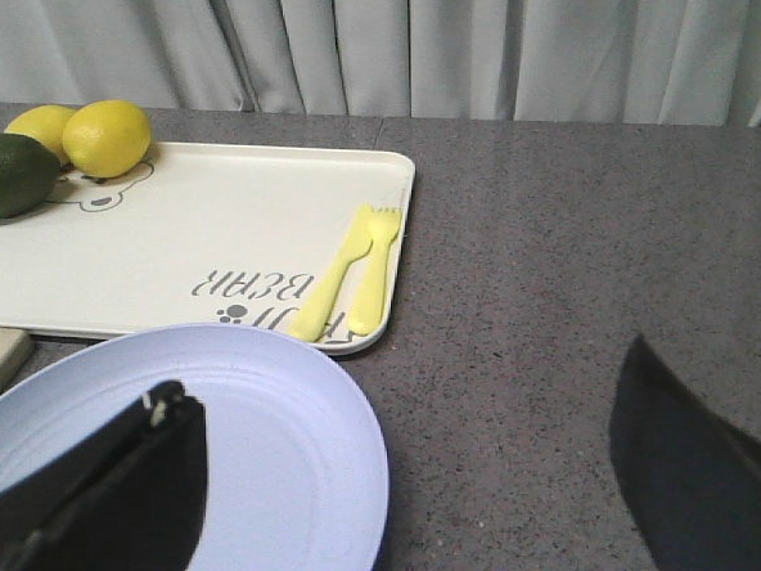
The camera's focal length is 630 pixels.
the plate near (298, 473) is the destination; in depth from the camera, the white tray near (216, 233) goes closer
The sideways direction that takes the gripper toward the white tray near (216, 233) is left.
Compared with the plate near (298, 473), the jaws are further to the right in the image.
